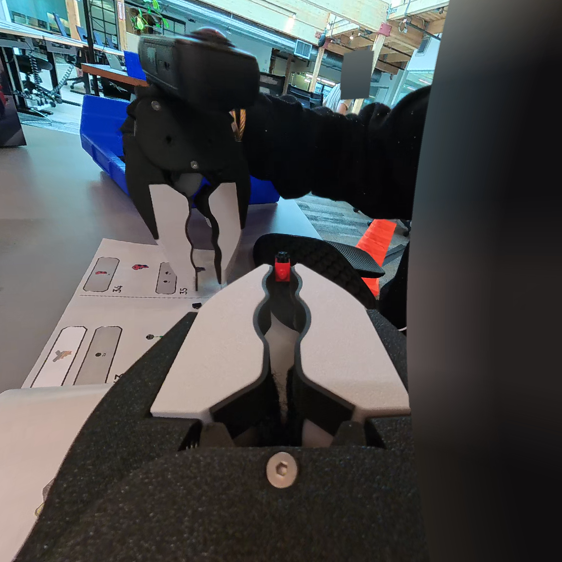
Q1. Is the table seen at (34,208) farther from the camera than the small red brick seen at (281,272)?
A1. Yes

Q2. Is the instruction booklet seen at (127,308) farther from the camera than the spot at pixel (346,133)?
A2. No

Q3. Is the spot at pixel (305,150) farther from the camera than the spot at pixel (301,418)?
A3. Yes

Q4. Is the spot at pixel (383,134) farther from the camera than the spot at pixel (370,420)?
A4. Yes

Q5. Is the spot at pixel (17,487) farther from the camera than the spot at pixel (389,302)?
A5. No

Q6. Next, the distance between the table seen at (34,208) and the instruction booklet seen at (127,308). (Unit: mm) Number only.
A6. 215

